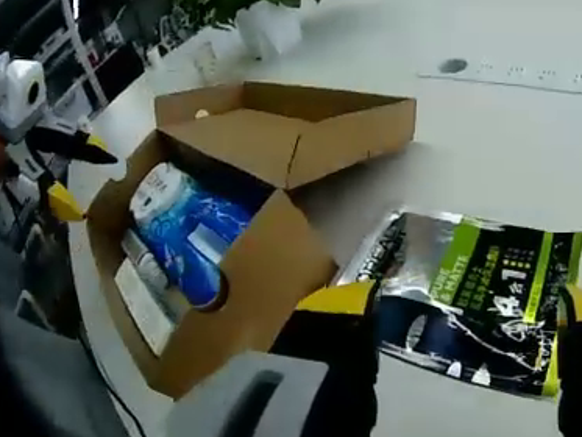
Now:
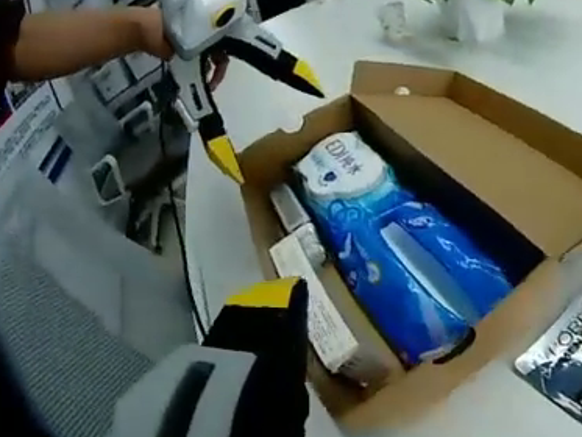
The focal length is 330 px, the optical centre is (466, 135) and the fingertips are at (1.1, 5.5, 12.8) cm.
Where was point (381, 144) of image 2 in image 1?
[185, 162]
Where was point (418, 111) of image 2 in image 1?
[213, 124]
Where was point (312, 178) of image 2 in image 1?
[137, 209]
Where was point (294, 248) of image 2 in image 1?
[128, 270]
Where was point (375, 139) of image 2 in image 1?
[181, 161]
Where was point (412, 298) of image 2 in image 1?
[202, 271]
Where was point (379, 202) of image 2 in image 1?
[183, 208]
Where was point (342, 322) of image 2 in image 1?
[163, 314]
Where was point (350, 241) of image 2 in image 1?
[167, 248]
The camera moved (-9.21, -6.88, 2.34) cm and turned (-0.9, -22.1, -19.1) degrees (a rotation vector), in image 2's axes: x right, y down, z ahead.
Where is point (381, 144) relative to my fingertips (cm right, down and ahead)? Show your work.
In image 1: (185, 162)
Lens distortion: too large to triangulate
Depth by eye ≈ 32.8 cm
Right of the camera ≈ -8.7 cm
Down from the camera ≈ 0.9 cm
From the fingertips = (right, down, depth) - fingertips = (-8.7, 0.9, 32.8) - (1.1, 5.5, 12.8) = (-9.8, -4.6, 20.0) cm
Between the fingers? no
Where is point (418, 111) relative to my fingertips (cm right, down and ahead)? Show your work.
In image 1: (213, 124)
Lens distortion: too large to triangulate
Depth by eye ≈ 36.8 cm
Right of the camera = (x - centre x) · depth / focal length = (418 - 466) · 36.8 / 330 = -5.4 cm
Down from the camera = (y - centre y) · depth / focal length = (111 - 135) · 36.8 / 330 = -2.7 cm
From the fingertips = (right, down, depth) - fingertips = (-5.4, -2.7, 36.8) - (1.1, 5.5, 12.8) = (-6.5, -8.2, 24.0) cm
Between the fingers? no
